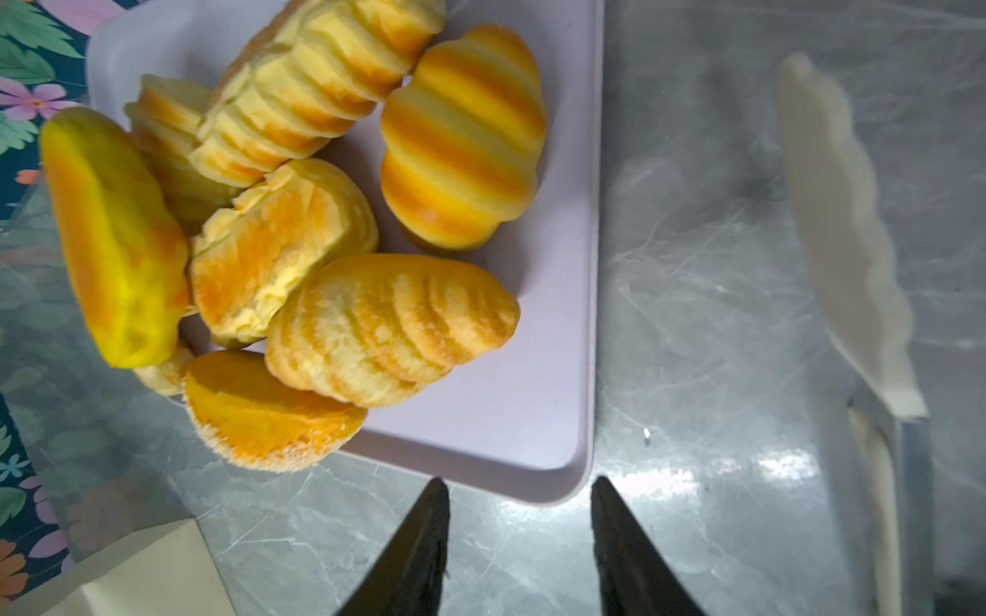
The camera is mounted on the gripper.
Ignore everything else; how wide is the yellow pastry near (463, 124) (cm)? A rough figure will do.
Just about 6 cm.
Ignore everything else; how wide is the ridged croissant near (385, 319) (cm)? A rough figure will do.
Just about 6 cm.
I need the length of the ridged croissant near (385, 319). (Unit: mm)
Estimated 112 mm.
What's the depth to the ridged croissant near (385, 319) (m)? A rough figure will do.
It's roughly 0.14 m from the lens.
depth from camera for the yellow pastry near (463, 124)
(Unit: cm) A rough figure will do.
About 12 cm.
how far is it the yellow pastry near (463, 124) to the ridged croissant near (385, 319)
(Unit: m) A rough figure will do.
0.08 m or so.
